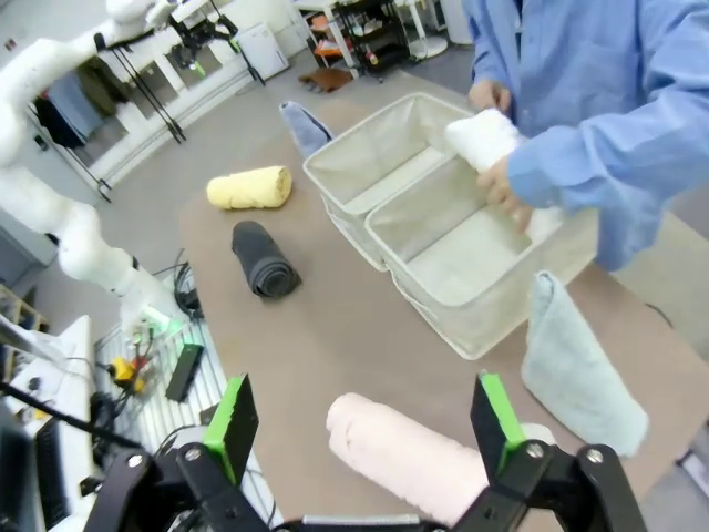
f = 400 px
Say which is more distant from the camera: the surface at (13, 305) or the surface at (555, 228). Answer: The surface at (13, 305)
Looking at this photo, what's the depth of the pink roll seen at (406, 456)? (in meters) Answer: Around 0.43m
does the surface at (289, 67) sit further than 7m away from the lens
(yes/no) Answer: No
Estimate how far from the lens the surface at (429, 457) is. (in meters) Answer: Around 0.42m
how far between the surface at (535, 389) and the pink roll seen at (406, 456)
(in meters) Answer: Around 0.18m
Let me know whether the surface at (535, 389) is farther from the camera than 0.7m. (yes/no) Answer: No
